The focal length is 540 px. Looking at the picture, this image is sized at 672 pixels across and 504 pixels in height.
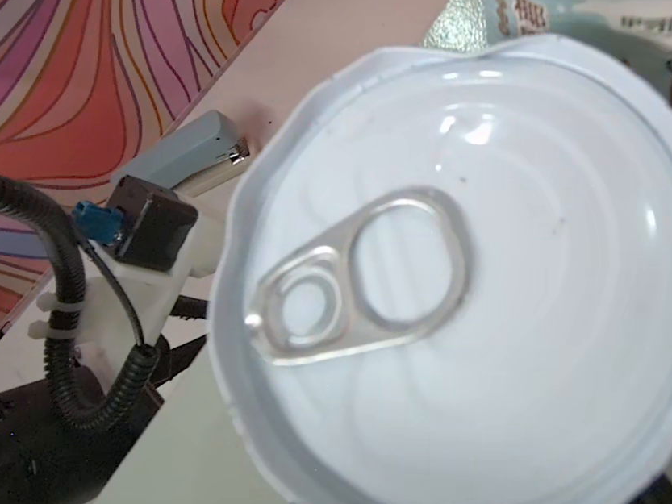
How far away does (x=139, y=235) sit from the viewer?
26.5 centimetres

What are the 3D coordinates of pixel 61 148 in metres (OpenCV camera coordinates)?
(-0.297, -0.117, 0.707)

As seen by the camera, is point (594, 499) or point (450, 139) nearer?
point (594, 499)

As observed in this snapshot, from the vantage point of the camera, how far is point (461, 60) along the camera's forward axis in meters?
0.088

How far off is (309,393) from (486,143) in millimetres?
43

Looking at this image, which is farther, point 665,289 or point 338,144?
point 338,144

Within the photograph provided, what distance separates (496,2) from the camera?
112 millimetres

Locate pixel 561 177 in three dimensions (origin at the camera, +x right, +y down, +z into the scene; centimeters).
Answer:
(3.3, -1.0, 7.5)

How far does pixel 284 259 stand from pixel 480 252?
1.16 inches

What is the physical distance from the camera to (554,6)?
95 millimetres

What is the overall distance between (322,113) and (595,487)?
6.7cm

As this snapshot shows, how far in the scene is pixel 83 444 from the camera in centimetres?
28.1

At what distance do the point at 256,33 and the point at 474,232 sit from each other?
2.544ft

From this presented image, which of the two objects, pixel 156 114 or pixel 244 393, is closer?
pixel 244 393

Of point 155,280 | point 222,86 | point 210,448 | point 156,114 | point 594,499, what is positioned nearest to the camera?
point 594,499

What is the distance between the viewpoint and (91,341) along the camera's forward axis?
282 millimetres

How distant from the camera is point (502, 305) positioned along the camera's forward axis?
0.073 metres

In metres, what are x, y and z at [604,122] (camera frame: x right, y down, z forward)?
(0.041, -0.018, 0.075)

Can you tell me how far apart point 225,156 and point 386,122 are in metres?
0.566

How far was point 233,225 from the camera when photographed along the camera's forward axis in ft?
0.304

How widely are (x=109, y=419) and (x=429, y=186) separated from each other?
238mm

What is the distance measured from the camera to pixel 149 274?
27.4 centimetres

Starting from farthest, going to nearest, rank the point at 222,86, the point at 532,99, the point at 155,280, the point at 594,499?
the point at 222,86
the point at 155,280
the point at 532,99
the point at 594,499
